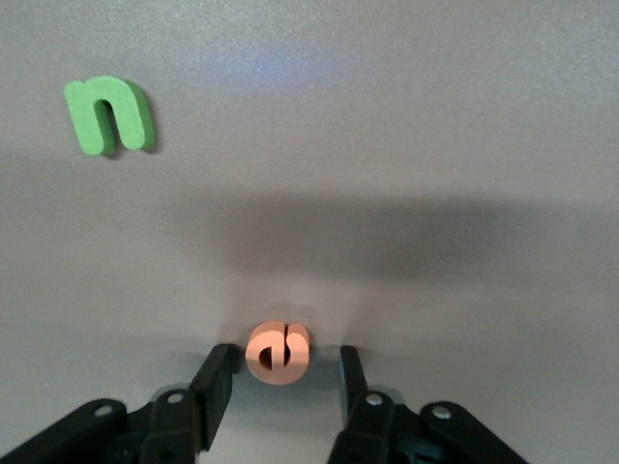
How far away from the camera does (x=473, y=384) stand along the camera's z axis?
0.158 meters

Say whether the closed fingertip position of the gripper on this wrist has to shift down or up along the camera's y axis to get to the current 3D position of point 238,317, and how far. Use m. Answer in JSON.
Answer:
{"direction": "up", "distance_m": 0.025}

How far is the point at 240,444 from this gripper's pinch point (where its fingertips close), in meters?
0.044

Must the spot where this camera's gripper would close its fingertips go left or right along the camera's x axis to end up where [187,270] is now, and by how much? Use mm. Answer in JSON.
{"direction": "left", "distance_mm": 38}

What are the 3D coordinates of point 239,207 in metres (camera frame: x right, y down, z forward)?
(-0.027, -0.010, 0.140)

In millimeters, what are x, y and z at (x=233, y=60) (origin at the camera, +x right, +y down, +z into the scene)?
(-27, -59, 126)

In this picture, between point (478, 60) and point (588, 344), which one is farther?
point (588, 344)

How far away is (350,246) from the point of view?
0.469 ft

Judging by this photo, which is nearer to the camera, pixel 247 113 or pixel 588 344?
pixel 247 113

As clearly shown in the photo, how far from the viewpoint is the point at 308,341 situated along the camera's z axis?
0.149 meters

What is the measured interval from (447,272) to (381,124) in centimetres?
6.2

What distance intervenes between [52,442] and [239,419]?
0.274 feet

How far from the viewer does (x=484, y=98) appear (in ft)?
0.418

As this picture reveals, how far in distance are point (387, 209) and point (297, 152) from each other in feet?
0.128

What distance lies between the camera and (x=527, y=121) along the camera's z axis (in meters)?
0.129

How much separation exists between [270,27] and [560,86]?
0.100 m

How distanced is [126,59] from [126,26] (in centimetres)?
1.0

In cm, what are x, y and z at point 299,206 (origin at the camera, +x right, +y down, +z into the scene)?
(-0.5, -1.0, 13.9)

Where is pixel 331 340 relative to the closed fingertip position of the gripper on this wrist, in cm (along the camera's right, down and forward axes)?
(1.9, -1.5, -0.9)

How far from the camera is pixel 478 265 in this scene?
5.66 inches

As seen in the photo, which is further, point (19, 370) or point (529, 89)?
point (19, 370)

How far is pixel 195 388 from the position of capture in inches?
4.91

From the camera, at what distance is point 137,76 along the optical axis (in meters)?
0.128

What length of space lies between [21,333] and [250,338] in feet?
0.324

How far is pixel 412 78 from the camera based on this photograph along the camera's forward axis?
126mm
